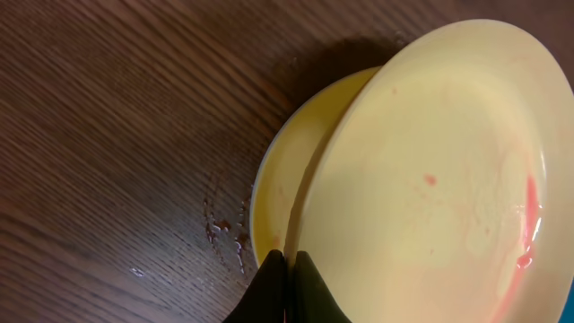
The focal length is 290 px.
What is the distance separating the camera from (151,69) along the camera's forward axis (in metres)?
0.18

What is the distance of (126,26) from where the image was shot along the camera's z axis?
0.17 metres

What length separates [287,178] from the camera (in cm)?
16.8

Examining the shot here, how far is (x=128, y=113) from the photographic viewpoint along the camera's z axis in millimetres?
178

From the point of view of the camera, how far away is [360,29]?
18.2cm

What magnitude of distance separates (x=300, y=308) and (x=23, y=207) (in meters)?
0.21

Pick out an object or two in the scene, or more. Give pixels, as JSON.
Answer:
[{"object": "top plate", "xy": [430, 179]}]

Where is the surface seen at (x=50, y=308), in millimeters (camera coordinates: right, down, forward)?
(-158, 97, 192)

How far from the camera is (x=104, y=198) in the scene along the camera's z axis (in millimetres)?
185

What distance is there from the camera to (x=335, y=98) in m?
0.16

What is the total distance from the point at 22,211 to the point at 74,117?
6.9cm

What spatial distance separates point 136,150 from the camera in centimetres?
18.2

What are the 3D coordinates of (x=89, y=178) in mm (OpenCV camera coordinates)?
(-126, 10, 182)
